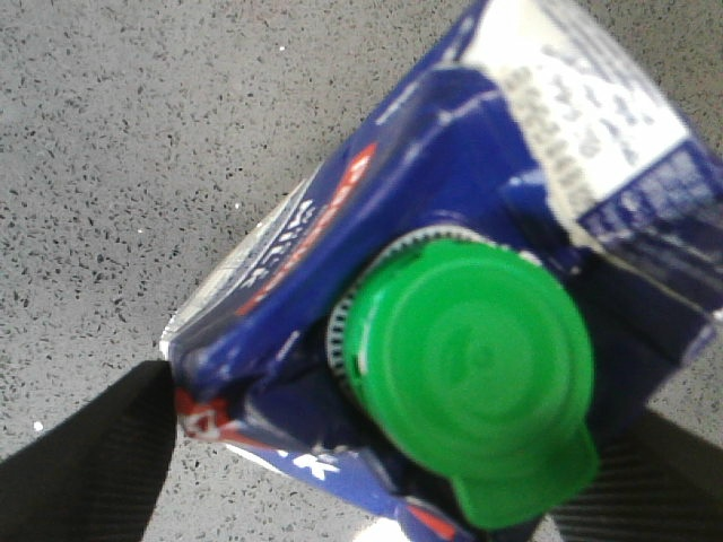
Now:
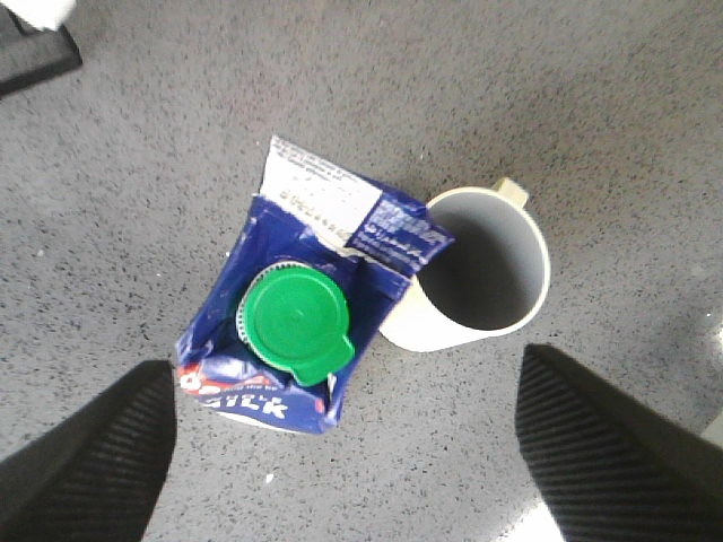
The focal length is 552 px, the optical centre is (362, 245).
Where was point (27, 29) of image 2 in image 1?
out of view
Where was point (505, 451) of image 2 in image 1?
hidden
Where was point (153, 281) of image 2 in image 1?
[131, 239]
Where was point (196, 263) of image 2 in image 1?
[192, 216]
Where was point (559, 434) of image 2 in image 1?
on the gripper
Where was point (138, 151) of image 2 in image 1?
[110, 46]
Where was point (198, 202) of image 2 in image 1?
[196, 128]
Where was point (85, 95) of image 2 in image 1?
out of view
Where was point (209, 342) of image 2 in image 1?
moved
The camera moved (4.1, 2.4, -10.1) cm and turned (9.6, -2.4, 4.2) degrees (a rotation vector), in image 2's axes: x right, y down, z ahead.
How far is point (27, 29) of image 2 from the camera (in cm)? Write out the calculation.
In image 1: out of view, so can't triangulate
Depth by eye ≈ 37.3 cm
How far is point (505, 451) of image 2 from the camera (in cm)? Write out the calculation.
In image 1: hidden, so can't triangulate
Depth by eye ≈ 37.6 cm
